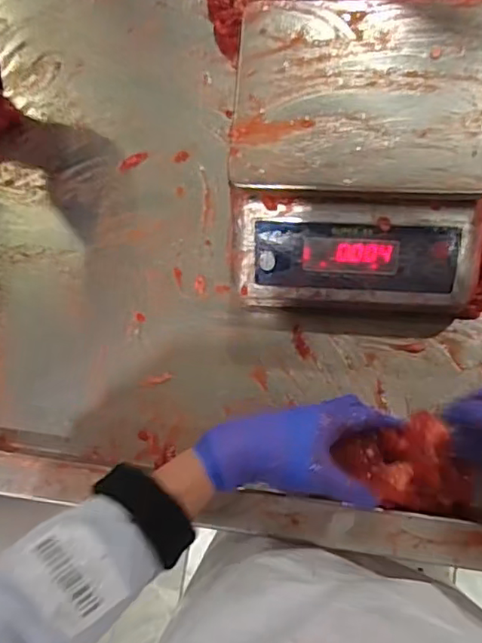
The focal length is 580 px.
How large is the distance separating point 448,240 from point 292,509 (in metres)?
0.27

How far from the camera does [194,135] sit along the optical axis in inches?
25.91

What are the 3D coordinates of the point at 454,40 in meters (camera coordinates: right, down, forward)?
(0.186, -0.240, 0.518)

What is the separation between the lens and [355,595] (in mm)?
358

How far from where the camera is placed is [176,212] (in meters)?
0.63

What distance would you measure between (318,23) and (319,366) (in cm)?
30.7

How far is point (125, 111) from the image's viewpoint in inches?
26.93

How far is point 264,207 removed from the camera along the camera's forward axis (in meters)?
0.53

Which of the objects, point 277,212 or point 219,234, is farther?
point 219,234

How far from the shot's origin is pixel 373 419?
477mm

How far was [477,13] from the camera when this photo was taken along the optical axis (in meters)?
0.52

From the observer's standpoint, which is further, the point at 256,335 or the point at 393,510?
the point at 256,335

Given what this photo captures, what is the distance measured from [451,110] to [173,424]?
1.227ft

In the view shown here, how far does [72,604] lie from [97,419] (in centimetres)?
24.2

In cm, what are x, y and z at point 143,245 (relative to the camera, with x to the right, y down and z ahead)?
(-9.9, -7.5, 62.3)

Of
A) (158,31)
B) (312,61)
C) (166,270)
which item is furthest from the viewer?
(158,31)

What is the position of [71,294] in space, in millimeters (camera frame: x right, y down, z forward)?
(-173, -24, 620)

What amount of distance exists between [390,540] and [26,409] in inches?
14.72

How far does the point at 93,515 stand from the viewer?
38.6 cm

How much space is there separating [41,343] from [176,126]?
0.27m

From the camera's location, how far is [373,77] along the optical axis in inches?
20.52

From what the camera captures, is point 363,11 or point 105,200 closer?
point 363,11

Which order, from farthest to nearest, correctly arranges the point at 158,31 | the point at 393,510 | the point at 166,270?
1. the point at 158,31
2. the point at 166,270
3. the point at 393,510
